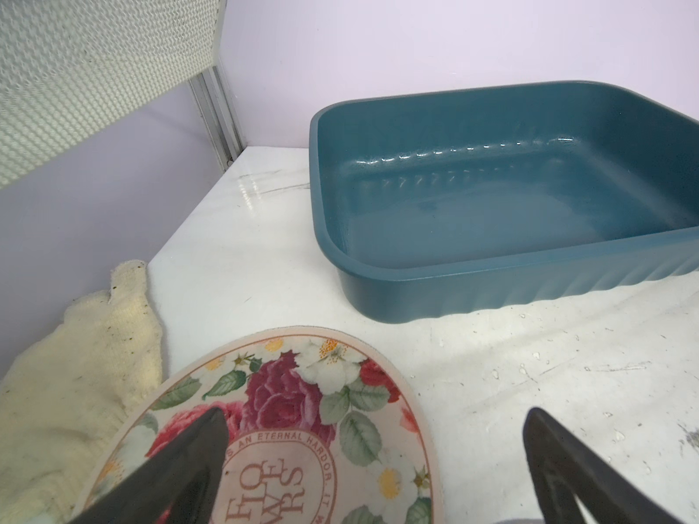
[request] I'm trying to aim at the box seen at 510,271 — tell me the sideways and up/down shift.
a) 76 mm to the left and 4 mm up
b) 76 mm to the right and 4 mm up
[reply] b)
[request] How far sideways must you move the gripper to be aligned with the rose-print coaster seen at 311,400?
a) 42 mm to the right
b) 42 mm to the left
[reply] b)
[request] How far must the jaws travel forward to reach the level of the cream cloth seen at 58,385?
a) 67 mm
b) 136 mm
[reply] a)
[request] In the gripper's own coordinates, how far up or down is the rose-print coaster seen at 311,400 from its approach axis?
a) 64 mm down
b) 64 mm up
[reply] a)
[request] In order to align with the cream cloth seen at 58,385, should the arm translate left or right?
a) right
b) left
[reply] b)
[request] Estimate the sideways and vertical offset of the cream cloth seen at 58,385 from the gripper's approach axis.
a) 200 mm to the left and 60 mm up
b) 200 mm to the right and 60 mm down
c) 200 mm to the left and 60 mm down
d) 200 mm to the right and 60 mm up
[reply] c)
